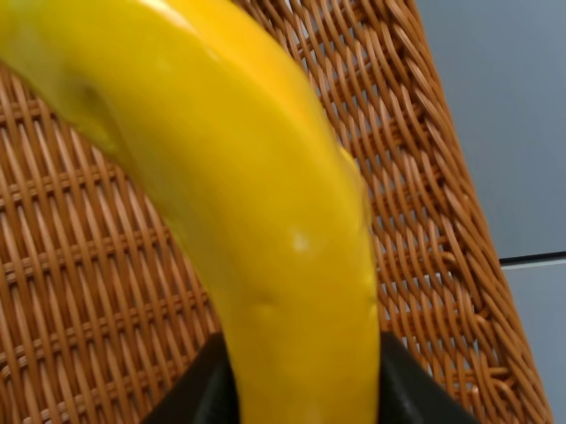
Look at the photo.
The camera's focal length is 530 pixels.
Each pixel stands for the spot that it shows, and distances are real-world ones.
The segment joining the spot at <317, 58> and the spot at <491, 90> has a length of 16cm.
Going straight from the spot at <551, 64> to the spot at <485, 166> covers 7cm.
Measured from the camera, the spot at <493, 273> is 19cm away.
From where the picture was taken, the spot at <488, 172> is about 33cm away.
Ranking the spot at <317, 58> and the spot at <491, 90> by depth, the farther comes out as the spot at <491, 90>.
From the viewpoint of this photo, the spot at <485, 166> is 33cm away.
